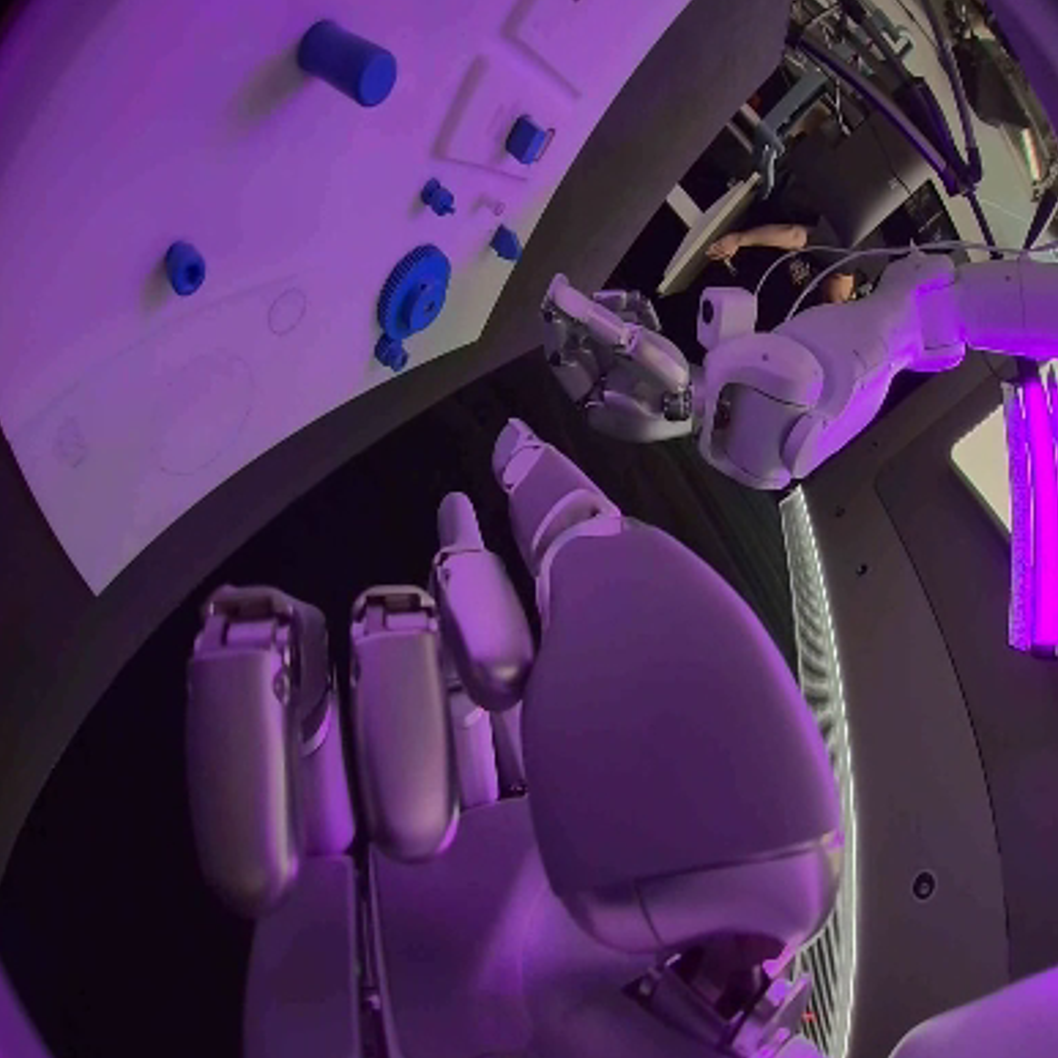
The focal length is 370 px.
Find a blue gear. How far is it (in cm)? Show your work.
Location: (414, 293)
Endpoints: (393, 336), (436, 250)
Apparent size = √((436 − 393)² + (336 − 250)²) = 96 px
Physical size ≈ 5.6 cm
Distance = focal length × physical size ÷ apparent size = 370 × 5.6 ÷ 96 = 21.6 cm
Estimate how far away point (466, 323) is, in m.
0.332
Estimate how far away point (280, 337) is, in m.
0.149
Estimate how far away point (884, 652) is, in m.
1.317
